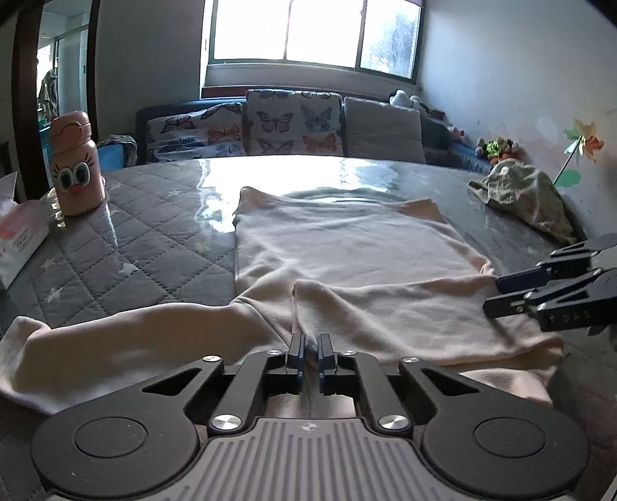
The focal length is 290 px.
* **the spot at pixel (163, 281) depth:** 9.1 in.
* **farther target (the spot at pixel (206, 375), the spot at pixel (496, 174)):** The spot at pixel (496, 174).
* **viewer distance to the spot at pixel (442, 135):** 75.6 in.
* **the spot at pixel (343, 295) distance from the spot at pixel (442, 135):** 89.0 in.
